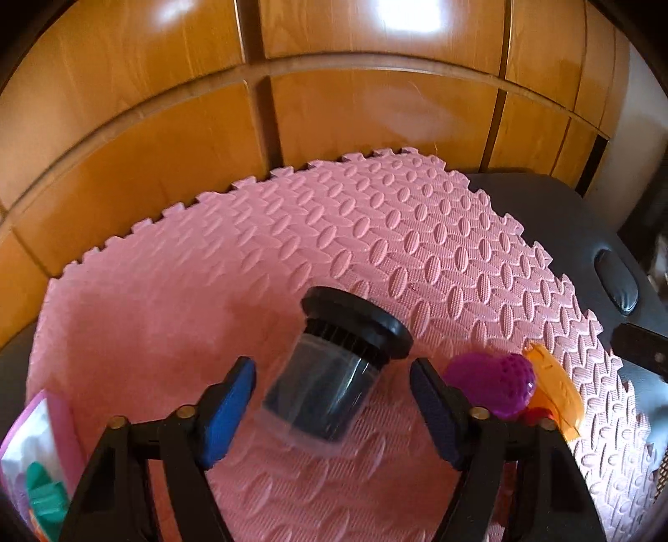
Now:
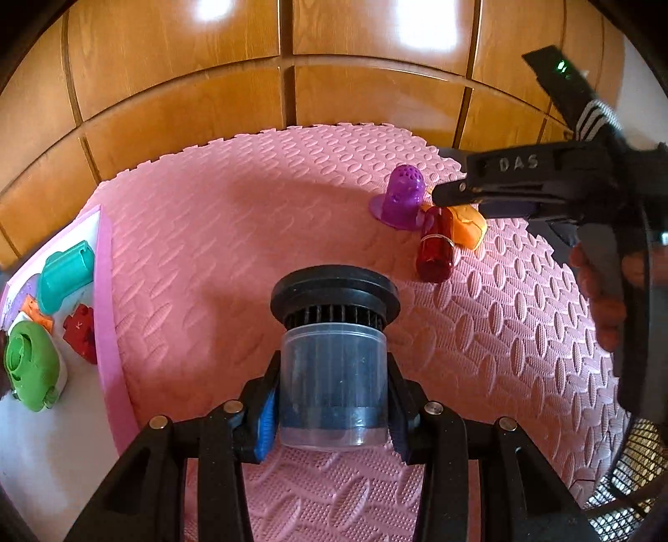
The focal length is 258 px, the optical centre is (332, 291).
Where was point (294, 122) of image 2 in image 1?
[281, 162]
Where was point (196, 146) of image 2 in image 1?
[148, 221]
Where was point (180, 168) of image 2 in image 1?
[127, 280]
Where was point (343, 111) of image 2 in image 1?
[351, 137]
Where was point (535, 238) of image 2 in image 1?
[609, 353]
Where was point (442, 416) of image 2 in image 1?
on the gripper
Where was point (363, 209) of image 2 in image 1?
hidden
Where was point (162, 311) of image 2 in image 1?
out of view
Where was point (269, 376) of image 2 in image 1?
on the gripper
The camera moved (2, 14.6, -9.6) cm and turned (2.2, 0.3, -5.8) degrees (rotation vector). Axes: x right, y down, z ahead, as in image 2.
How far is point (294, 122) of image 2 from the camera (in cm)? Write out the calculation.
Match in image 1: (281, 162)
Lens distortion: too large to triangulate
Depth ≈ 37.7 cm
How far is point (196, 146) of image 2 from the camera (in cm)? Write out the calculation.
Match in image 1: (148, 221)
Lens distortion: too large to triangulate
Depth ≈ 33.6 cm
